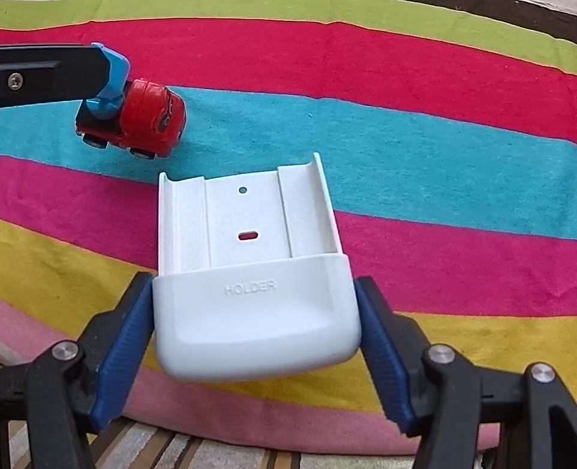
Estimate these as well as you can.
Query: Let me know the depth of the surface at x=512, y=111. No need to be exact.
Result: 0.19 m.
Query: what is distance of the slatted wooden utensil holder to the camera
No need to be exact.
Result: I don't see the slatted wooden utensil holder anywhere in the frame.
Query: Which sits in front relative to the camera, the striped cloth at x=369, y=62 or the surface at x=237, y=192?
Result: The surface at x=237, y=192.
Query: Find the real distance, not the image one, between the surface at x=164, y=393 and the surface at x=487, y=140. No need to be exact.
Result: 0.21 m.
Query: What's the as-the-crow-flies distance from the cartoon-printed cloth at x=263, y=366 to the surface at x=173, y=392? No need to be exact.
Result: There isn't a cartoon-printed cloth in this view.
